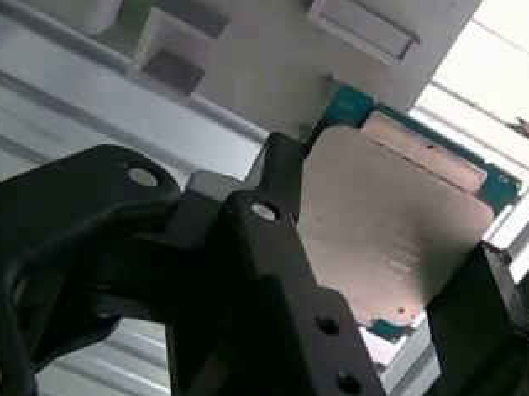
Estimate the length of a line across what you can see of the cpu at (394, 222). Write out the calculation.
Actual size ≈ 4.4 cm
Endpoints: (305, 152), (454, 270)
Apparent size = sqrt((454 - 305)^2 + (270 - 152)^2) = 190 px
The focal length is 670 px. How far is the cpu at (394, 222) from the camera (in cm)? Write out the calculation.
Distance = focal length * actual size / apparent size = 670 * 4.4 / 190 = 15.5 cm
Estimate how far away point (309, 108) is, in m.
0.37
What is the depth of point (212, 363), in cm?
9.8
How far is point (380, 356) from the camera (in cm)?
47.4
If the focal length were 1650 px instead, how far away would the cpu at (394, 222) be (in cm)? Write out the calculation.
Distance = focal length * actual size / apparent size = 1650 * 4.4 / 190 = 38.2 cm
